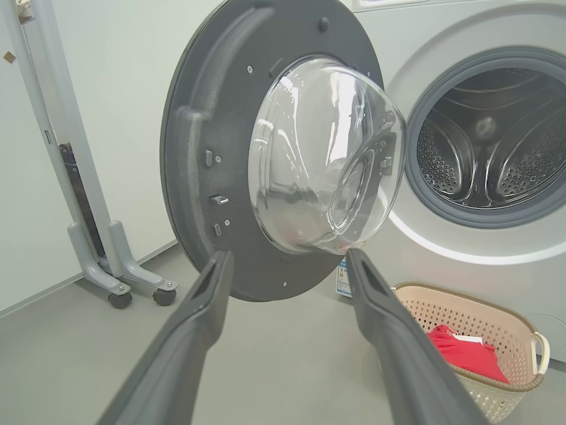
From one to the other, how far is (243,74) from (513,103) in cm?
50.7

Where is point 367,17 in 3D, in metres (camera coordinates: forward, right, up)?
(0.559, 0.163, 0.375)

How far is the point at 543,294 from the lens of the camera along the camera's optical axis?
56.6 centimetres

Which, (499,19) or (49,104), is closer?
(499,19)

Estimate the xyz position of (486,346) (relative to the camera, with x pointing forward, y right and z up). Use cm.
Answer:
(57.0, 42.4, -27.7)

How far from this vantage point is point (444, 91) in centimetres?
53.8

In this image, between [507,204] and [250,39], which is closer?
[250,39]

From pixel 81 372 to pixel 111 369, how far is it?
0.155ft

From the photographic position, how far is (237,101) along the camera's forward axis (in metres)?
0.30

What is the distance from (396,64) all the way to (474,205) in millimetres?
328

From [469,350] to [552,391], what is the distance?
0.831ft

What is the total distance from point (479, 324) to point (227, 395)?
54.9 centimetres

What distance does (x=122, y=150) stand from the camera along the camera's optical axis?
87.5 centimetres

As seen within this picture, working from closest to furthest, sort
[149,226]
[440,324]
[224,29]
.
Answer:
[224,29]
[440,324]
[149,226]

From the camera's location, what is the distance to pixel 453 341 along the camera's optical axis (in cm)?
58.6

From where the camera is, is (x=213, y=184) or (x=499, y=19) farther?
(x=499, y=19)

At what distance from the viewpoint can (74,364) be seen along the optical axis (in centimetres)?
48.6

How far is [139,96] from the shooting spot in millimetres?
877

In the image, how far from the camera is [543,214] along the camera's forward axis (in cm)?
53.2

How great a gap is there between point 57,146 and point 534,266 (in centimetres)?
117.0

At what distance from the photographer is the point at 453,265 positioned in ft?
2.09

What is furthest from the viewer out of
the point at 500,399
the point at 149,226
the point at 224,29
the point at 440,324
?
the point at 149,226

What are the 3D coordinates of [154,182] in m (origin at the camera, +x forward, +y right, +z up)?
(0.981, -0.432, 0.100)
